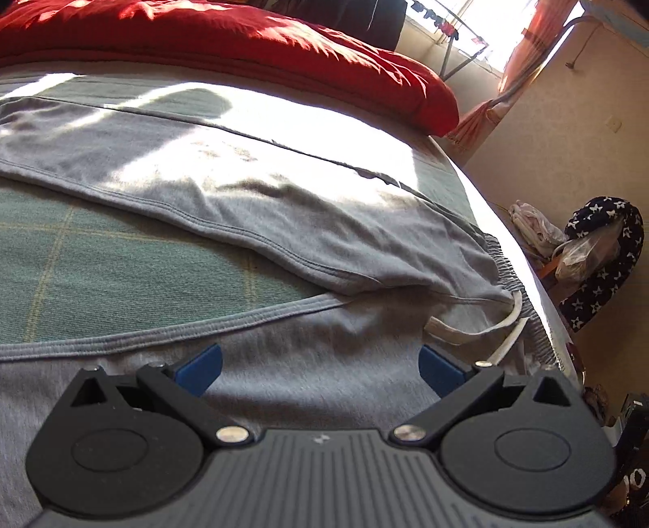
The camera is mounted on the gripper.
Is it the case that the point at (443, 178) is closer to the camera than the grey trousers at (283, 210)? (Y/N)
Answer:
N
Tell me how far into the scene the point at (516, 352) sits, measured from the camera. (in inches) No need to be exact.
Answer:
Looks like 13 in.
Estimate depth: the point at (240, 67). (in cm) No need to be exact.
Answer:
It's roughly 53 cm from the lens.
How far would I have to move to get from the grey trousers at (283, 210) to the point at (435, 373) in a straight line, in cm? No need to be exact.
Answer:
It comes to 22 cm.
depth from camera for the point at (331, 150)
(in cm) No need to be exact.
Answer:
About 45 cm from the camera.
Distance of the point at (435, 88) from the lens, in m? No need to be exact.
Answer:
Its depth is about 0.80 m.
